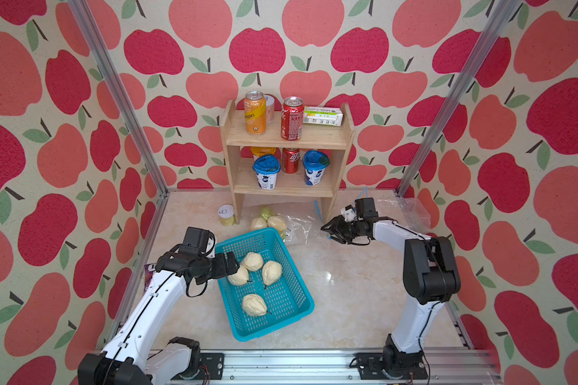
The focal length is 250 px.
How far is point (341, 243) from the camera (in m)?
0.931
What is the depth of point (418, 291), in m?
0.527
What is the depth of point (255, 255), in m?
0.926
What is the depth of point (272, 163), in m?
0.889
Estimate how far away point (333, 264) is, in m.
0.985
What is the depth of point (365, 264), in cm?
97.6
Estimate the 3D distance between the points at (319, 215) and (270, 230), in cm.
28.6
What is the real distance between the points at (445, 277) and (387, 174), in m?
0.778
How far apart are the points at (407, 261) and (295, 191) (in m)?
0.475
